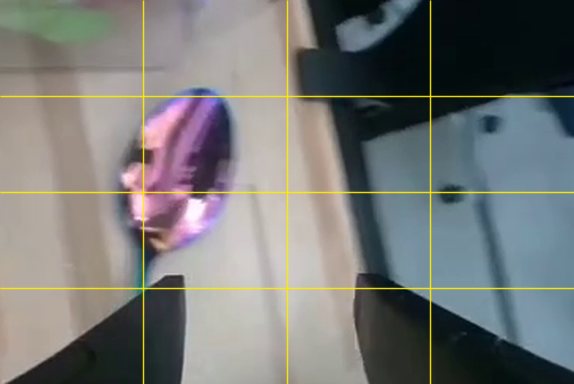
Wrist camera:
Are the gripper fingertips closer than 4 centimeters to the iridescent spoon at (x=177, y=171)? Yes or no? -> no
